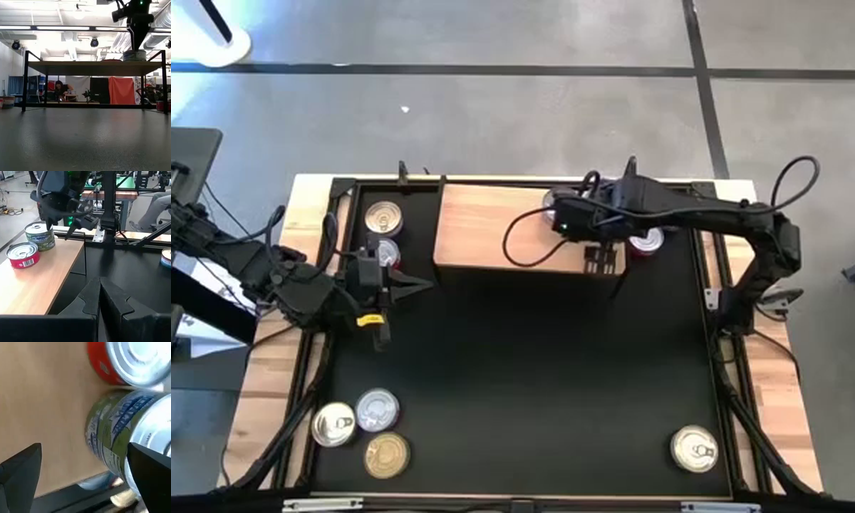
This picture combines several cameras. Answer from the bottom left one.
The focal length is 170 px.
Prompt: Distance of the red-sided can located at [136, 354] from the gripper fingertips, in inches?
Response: 3.5 in

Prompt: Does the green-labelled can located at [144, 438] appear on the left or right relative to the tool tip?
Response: right

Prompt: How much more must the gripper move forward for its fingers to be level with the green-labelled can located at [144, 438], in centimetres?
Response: 1.2 cm

